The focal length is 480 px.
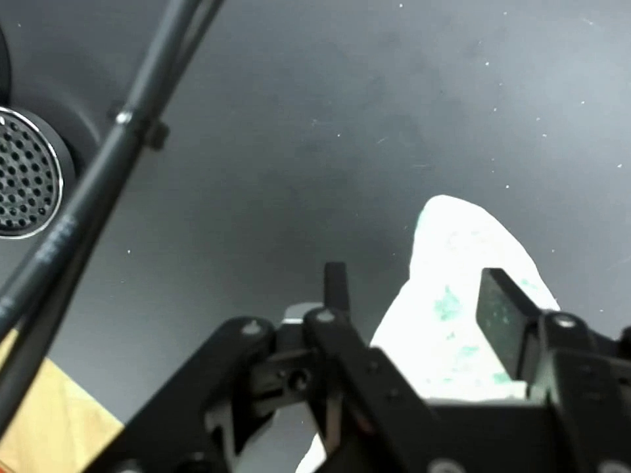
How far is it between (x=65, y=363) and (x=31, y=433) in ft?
3.903

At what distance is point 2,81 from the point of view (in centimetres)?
32.4

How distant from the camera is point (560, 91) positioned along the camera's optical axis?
301 mm

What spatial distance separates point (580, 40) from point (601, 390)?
0.895 feet

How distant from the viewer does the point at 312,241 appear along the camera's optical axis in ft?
1.140

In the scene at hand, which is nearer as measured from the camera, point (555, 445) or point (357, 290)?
point (555, 445)

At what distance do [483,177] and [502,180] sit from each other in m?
0.013

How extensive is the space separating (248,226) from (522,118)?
19.9 centimetres

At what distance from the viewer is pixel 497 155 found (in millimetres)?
317

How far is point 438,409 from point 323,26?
0.267 meters

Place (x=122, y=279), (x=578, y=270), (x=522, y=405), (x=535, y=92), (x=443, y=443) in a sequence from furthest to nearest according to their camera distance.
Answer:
(x=122, y=279) → (x=578, y=270) → (x=535, y=92) → (x=522, y=405) → (x=443, y=443)

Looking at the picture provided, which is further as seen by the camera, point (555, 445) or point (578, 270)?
point (578, 270)

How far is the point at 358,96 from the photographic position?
313mm

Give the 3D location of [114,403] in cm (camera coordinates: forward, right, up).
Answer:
(41.4, -17.0, -14.2)

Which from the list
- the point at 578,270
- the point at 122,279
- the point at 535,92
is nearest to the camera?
the point at 535,92

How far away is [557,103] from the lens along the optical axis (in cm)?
30.3

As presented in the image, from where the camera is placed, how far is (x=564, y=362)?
0.097m

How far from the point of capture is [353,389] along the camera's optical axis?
0.090 meters

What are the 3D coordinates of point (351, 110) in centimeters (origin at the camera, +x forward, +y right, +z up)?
(31.6, 2.4, 8.3)

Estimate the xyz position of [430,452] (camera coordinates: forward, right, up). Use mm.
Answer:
(71, 17, -32)

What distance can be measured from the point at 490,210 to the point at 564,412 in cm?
26.3

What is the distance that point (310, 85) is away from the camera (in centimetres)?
31.4

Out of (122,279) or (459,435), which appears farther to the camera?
(122,279)
